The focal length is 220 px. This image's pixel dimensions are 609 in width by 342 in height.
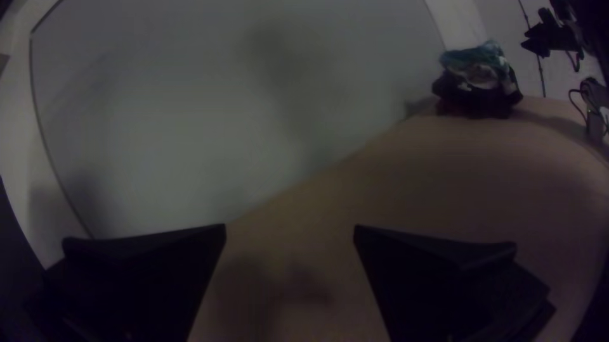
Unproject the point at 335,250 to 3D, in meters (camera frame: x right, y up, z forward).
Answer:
(0.069, -0.113, 0.311)

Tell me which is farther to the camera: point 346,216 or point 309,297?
point 346,216

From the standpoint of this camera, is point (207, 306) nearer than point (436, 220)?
No

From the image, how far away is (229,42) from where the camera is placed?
1.901ft

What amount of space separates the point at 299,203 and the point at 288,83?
39.7 cm

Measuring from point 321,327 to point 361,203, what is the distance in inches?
9.61

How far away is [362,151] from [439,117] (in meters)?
0.297

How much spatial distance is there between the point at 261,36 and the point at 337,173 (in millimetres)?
495

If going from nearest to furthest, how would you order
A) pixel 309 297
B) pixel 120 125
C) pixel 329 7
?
1. pixel 309 297
2. pixel 120 125
3. pixel 329 7

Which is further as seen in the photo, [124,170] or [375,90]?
[375,90]

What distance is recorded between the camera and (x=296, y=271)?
1.002 feet

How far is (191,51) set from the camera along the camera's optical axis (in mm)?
555

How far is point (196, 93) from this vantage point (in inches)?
23.23

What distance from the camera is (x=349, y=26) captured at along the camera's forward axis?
26.33 inches

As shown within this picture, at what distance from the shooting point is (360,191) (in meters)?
0.426

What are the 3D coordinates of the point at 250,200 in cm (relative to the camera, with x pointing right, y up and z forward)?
(-12.6, -8.3, 71.1)

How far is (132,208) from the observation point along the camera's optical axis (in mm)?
599

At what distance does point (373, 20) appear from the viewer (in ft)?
2.254

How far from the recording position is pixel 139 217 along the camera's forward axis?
0.612 meters

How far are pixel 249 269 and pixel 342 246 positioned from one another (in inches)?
6.47

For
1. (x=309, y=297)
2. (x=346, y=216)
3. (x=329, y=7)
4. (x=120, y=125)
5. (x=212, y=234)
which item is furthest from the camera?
(x=329, y=7)

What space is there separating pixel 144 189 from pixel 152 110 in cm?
25.3

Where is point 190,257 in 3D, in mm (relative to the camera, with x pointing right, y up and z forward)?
(-38, -31, 73)
